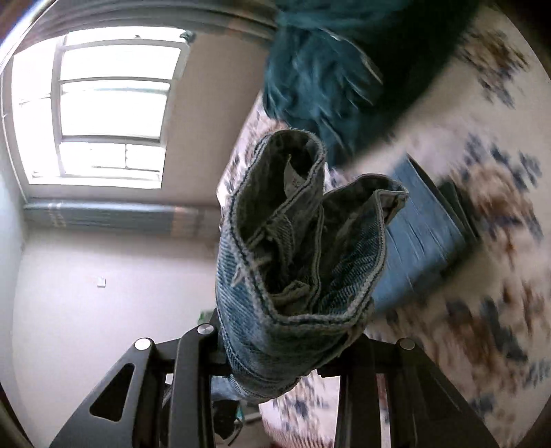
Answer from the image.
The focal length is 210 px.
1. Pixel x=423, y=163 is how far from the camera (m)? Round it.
approx. 0.24 m
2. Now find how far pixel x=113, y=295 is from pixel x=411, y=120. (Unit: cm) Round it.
approx. 231 cm
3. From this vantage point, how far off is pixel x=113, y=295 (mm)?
approx. 1551 mm
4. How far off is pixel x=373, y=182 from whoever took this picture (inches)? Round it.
approx. 4 in
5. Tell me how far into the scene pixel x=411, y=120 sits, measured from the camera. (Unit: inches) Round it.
approx. 10 in
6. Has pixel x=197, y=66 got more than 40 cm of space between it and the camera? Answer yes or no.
yes
